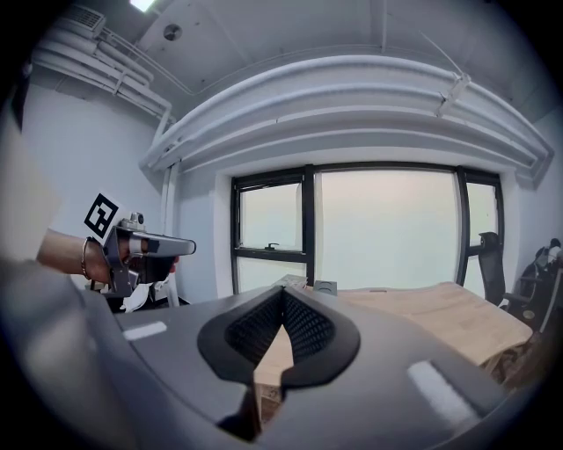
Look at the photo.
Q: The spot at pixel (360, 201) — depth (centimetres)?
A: ~112.3 cm.
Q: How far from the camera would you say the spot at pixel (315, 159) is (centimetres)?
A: ~108.3 cm.
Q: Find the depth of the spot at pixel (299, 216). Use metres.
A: ~1.304 m.
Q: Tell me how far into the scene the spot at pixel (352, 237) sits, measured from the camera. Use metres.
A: ~1.145 m.
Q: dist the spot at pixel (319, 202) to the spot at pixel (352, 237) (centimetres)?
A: ~45.1 cm.
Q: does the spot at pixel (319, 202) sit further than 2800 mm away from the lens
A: No.
